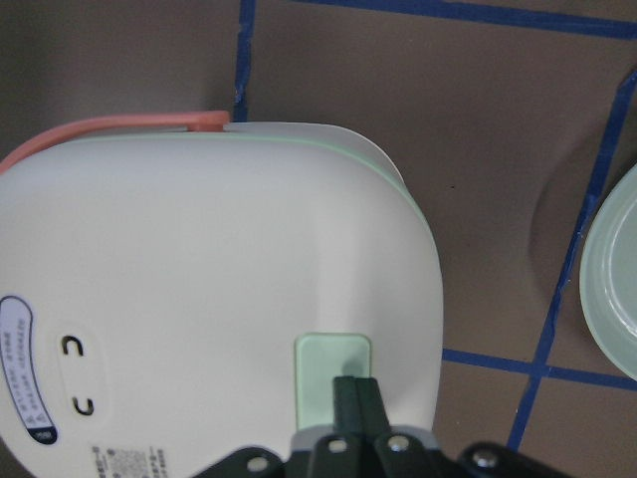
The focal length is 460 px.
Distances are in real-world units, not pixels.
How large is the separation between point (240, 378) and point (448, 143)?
21.4 cm

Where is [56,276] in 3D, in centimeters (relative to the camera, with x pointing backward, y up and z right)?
(-17.2, -1.4, -9.8)

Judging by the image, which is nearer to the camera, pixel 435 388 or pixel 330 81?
pixel 435 388

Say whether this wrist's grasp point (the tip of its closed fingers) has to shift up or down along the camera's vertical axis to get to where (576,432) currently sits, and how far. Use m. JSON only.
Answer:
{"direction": "down", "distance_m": 0.097}

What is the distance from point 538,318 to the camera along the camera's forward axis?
34.1 centimetres

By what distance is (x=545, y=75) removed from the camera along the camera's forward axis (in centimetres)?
29.2

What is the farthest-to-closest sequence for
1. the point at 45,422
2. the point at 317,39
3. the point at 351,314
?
the point at 317,39, the point at 45,422, the point at 351,314

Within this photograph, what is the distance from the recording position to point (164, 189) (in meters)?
0.16

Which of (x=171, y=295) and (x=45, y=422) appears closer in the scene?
(x=171, y=295)

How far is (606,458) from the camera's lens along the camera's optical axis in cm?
37.1

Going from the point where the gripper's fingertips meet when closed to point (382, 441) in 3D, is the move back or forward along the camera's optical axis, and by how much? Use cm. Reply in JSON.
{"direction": "back", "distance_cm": 4.6}

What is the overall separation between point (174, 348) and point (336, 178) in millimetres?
88

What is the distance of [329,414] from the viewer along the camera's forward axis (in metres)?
0.17

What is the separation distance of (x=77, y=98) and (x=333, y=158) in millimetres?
258

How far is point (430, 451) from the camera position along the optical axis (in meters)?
0.12

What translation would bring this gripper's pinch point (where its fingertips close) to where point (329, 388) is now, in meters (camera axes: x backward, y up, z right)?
(-0.005, 0.004, -0.008)

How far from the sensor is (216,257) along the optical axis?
6.39 inches

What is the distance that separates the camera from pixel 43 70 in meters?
0.33

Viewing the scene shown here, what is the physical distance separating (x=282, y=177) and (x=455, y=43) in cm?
19.6

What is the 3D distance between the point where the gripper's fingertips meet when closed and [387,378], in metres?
0.02

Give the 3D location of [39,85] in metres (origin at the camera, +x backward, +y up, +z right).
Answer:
(-0.334, 0.111, -0.204)

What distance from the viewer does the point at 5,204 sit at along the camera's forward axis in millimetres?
169

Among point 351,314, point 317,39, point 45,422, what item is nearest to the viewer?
point 351,314

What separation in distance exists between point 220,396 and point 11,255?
0.309ft

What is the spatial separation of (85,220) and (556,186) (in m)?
0.28

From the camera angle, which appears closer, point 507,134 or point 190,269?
point 190,269

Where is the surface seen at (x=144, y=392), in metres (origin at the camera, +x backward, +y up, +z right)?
(-0.181, -0.060, -0.069)
